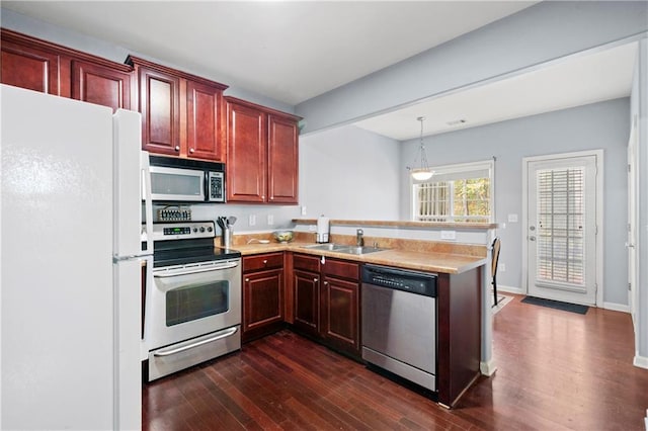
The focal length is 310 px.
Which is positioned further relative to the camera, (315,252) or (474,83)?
(315,252)

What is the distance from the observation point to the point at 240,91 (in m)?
3.51

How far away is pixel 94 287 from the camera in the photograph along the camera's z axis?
1125mm

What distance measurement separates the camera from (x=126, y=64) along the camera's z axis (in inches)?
98.9

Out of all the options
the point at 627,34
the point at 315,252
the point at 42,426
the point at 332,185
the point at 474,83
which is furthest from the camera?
the point at 332,185

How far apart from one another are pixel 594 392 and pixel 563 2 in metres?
2.61

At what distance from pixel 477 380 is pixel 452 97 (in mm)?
3242

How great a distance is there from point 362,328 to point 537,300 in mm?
3308

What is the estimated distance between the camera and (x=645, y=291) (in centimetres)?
233

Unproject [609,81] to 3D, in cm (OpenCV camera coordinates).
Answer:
(320, -151, 343)

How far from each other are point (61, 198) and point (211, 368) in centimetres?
191

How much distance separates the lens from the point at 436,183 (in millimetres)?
5906

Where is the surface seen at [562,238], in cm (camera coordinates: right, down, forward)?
(338, 32, 433)

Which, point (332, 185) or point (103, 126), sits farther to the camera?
point (332, 185)

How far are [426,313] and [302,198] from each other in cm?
245

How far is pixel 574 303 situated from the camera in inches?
165

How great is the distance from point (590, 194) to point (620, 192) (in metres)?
0.28

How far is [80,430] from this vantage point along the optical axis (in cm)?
112

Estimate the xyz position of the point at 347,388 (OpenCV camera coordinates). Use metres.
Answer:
(0.17, 1.23, 2.18)

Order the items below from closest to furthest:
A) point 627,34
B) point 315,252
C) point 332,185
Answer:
1. point 627,34
2. point 315,252
3. point 332,185

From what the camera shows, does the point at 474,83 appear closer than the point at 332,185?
Yes

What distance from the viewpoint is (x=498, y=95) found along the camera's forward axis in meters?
3.85

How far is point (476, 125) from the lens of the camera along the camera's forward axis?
5.18 m
